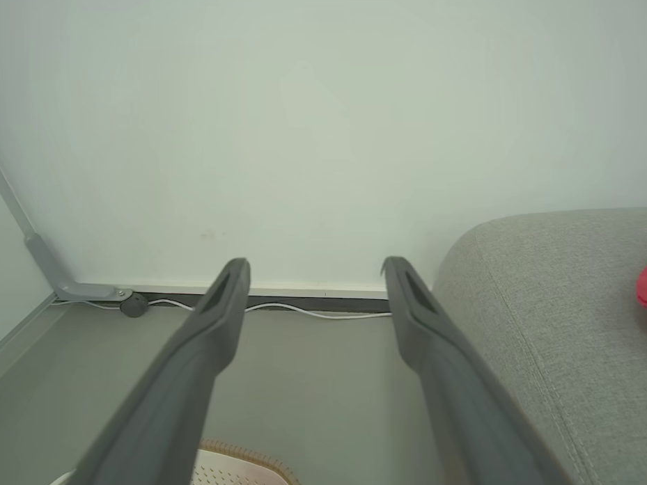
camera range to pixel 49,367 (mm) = 660
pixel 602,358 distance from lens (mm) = 242
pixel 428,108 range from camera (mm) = 509
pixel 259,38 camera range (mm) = 480
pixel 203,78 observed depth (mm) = 519
